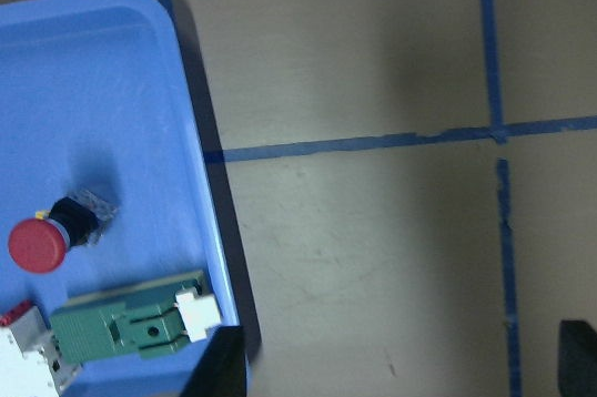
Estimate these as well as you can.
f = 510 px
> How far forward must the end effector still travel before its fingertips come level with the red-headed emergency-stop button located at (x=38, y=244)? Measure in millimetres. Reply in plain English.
Looking down the gripper's axis, the fingertips are behind the red-headed emergency-stop button located at (x=38, y=244) by 182 mm.
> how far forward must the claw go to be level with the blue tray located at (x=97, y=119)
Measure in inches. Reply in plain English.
The remaining forward travel before the fingers are even with the blue tray located at (x=97, y=119) is 10 in.
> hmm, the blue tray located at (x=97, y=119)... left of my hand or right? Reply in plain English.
To bring the tool in line with the blue tray located at (x=97, y=119), nudge it left.
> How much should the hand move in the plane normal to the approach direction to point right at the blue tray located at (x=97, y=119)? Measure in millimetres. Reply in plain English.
In the end effector's frame, pointing the fingers straight at the blue tray located at (x=97, y=119) calls for a shift of 219 mm left and 53 mm up.
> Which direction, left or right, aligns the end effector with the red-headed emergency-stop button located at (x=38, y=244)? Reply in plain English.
The lateral correction needed for the red-headed emergency-stop button located at (x=38, y=244) is to the left.
